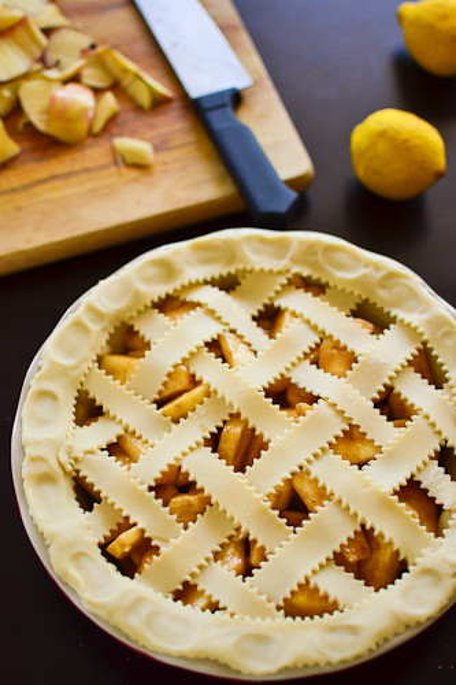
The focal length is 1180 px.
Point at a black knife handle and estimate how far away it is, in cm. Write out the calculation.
Location: (247, 160)
Endpoints: (207, 95), (285, 226)
Span in pixels = sqrt((285 - 207)^2 + (226 - 95)^2) = 152 px
Physical span: about 10.9 cm
Distance from the camera = focal length * physical span / span in pixels = 1180 * 10.9 / 152 = 84.6 cm
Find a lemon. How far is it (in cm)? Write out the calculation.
Location: (397, 154)
Endpoints: (352, 136), (444, 173)
Span in pixels = sqrt((444 - 352)^2 + (173 - 136)^2) = 99 px
Physical span: about 7.0 cm
Distance from the camera = focal length * physical span / span in pixels = 1180 * 7.0 / 99 = 83.4 cm
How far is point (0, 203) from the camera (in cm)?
86.3
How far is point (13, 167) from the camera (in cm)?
88.1
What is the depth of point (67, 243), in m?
0.85
